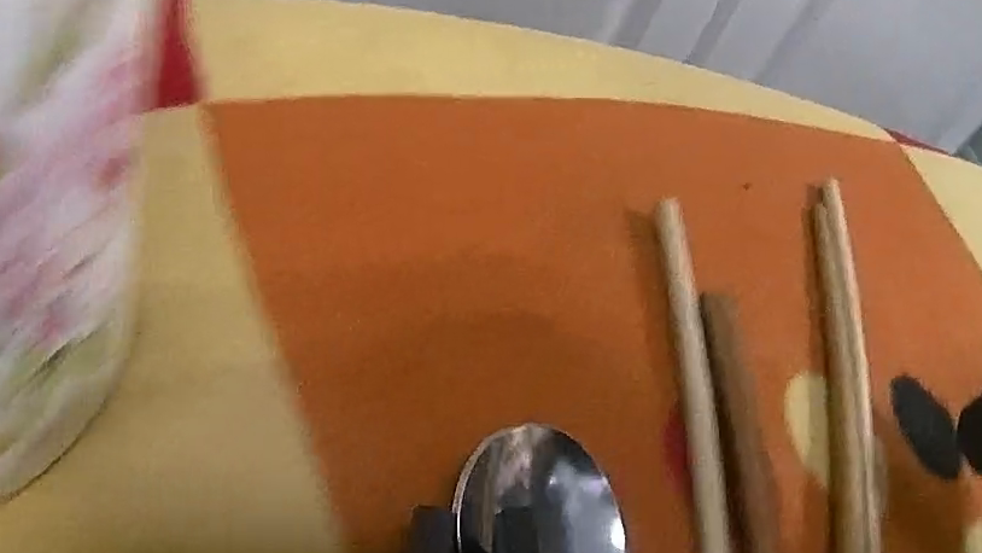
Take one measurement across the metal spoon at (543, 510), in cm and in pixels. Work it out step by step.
Physical size ≈ 3.2 cm
Endpoints: (452, 496), (623, 524)
Size in pixels = √((623 − 452)² + (524 − 496)²) = 173 px
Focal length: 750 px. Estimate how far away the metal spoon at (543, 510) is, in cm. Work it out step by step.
Distance from the camera = focal length × physical size / size in pixels = 750 × 3.2 / 173 = 13.9 cm
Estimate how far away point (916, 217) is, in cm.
24.1
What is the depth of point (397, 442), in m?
0.14
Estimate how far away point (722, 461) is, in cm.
16.0
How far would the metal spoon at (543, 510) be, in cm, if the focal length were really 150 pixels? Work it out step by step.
Distance from the camera = focal length × physical size / size in pixels = 150 × 3.2 / 173 = 2.8 cm
